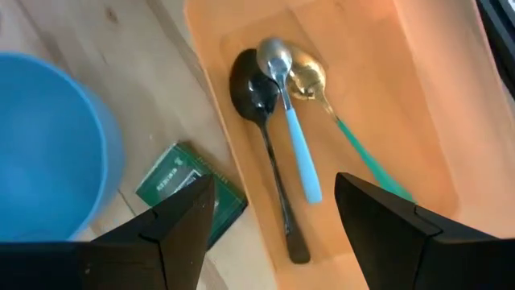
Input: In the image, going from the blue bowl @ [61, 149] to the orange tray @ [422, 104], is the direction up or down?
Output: up
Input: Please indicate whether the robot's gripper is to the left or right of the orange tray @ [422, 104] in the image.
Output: left
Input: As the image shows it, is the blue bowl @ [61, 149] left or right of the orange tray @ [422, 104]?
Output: left
